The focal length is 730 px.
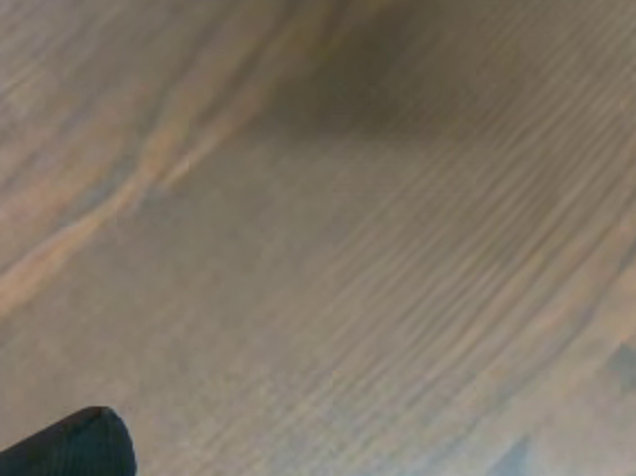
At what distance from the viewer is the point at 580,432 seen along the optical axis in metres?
0.28

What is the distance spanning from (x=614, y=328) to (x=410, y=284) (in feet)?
0.29

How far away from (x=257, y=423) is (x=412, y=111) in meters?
0.15

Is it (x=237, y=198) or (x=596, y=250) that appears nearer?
(x=596, y=250)

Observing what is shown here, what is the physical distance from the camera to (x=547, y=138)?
30.5 centimetres

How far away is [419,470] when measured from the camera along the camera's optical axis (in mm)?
296

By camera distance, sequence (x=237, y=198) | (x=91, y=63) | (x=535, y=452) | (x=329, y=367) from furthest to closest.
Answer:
(x=91, y=63), (x=237, y=198), (x=329, y=367), (x=535, y=452)

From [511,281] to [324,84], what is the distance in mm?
122

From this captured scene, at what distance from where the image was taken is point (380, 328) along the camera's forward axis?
309 millimetres

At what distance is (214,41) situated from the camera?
34.7 centimetres

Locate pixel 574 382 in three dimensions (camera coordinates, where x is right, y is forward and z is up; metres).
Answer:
(0.104, 0.287, -0.060)

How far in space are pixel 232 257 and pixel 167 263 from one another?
1.12 inches

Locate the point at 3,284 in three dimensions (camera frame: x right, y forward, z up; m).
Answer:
(-0.132, 0.349, -0.019)

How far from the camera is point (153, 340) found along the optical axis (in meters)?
0.33

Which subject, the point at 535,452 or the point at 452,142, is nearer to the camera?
the point at 535,452

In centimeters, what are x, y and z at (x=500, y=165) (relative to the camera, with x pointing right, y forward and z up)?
(7.9, 30.8, 3.2)

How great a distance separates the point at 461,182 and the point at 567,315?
0.07m

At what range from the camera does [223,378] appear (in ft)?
1.05

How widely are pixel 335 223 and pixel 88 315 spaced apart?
11.2 cm

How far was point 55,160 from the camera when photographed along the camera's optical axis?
1.159ft

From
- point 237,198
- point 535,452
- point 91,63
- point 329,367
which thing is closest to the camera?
point 535,452

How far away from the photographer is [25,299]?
345 mm

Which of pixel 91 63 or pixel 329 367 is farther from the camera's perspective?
pixel 91 63
